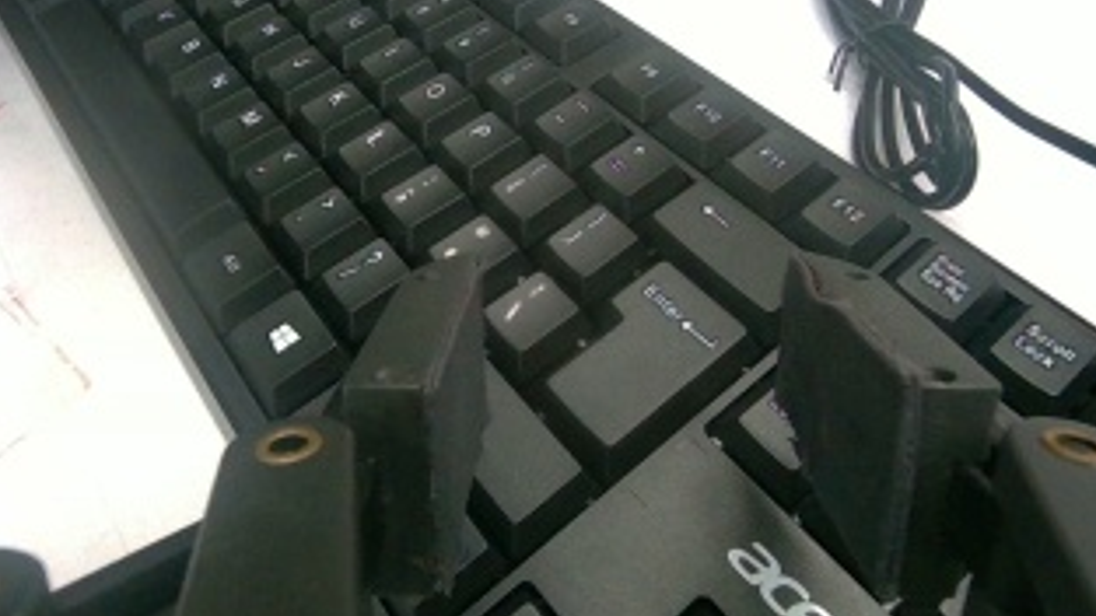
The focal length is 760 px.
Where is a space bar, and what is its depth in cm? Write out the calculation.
Pixel: (187, 204)
Edge pixels: (103, 140), (162, 102)
Size in the image = √((162 - 103)² + (140 - 102)²) = 70 px
Real size ≈ 1.6 cm
Distance from the camera = focal length × real size / size in the image = 760 × 1.6 / 70 = 17.4 cm
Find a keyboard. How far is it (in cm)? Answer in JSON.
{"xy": [351, 99], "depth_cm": 17.9}
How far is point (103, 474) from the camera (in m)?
0.148
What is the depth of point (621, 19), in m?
0.193
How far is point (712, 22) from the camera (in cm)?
22.3
